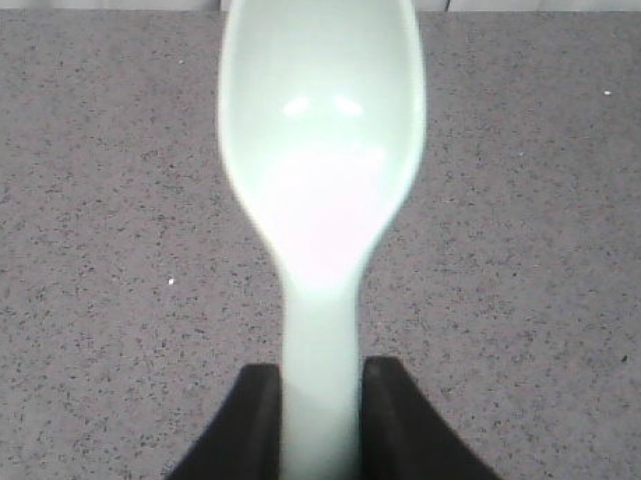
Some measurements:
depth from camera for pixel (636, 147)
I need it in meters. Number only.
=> 0.604
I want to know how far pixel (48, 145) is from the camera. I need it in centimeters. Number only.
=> 51.9
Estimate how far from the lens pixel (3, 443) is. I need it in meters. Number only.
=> 0.384
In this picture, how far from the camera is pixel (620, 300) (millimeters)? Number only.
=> 497
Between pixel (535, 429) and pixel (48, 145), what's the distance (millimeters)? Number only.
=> 399
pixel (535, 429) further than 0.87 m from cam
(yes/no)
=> no
